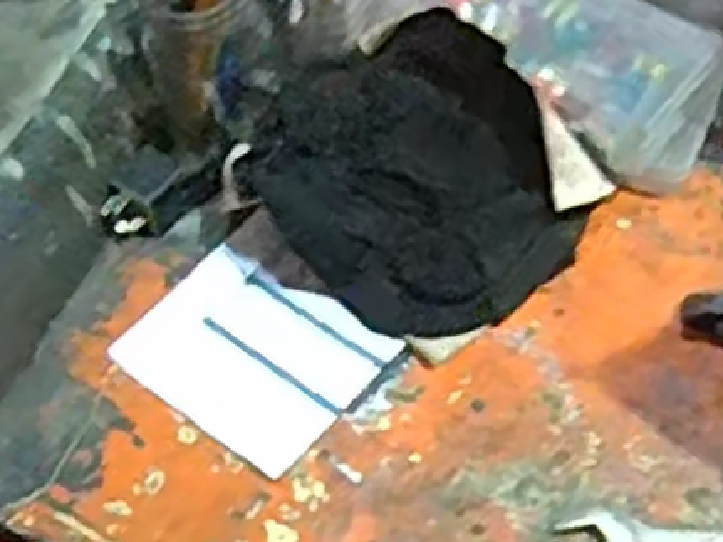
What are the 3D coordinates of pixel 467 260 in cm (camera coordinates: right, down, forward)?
(4.9, -0.5, 57.9)

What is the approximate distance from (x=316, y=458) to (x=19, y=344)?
15.2 centimetres

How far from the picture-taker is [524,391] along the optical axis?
21.66 inches

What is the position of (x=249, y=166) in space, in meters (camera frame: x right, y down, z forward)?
(-0.054, -0.050, 0.603)

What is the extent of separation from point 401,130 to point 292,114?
0.054 meters

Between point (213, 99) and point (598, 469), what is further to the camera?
point (213, 99)

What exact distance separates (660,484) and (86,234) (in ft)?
0.957

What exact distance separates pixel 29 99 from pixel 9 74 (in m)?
0.020

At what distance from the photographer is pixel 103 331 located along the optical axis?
59.2 centimetres

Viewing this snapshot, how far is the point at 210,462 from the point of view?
1.800 ft

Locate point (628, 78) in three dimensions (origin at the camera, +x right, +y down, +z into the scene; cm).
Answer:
(12.7, -9.2, 59.6)

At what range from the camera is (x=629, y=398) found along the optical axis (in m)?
0.542

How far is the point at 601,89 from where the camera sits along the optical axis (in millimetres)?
595

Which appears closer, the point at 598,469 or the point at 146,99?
the point at 598,469

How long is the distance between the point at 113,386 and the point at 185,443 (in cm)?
4.7

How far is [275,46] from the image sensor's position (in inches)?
23.54

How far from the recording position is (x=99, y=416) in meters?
0.568

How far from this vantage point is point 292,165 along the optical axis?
60.6cm

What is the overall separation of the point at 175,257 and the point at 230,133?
6.7 cm

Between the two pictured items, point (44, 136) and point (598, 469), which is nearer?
point (598, 469)

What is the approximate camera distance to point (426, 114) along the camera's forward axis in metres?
0.609
